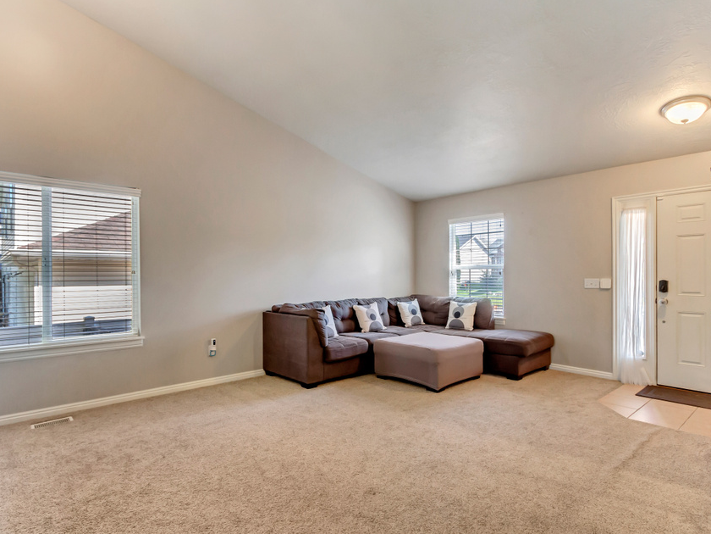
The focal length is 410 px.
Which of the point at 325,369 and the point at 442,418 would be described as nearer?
the point at 442,418

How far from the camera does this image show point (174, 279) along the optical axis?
13.0 feet

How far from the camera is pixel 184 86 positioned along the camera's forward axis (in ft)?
13.4

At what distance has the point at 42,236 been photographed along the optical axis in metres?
3.32

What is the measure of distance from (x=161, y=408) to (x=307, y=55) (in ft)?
10.8

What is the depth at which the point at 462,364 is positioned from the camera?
4.28m

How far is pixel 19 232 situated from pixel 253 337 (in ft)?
7.76

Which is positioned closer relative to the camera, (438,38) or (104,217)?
(438,38)

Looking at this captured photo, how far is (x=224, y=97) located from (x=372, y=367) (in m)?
3.44

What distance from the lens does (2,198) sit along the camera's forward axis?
3146mm

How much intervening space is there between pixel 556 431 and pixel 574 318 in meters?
2.25

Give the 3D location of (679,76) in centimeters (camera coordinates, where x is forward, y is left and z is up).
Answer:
(303, -230, 135)

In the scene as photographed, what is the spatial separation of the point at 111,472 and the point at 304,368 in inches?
79.9

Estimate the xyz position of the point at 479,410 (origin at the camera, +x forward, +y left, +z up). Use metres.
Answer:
(3.46, -1.04, -1.21)

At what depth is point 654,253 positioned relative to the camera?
435 cm

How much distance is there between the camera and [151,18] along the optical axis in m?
3.37

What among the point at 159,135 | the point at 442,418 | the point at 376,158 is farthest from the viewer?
the point at 376,158

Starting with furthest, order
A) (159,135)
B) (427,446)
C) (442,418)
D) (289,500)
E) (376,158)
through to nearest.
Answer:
(376,158)
(159,135)
(442,418)
(427,446)
(289,500)

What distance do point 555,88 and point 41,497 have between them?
438cm

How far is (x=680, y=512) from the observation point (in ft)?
6.63

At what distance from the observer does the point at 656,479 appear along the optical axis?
235 centimetres

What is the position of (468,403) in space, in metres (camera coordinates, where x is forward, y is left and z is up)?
(3.64, -0.99, -1.21)

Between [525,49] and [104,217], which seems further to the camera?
[104,217]
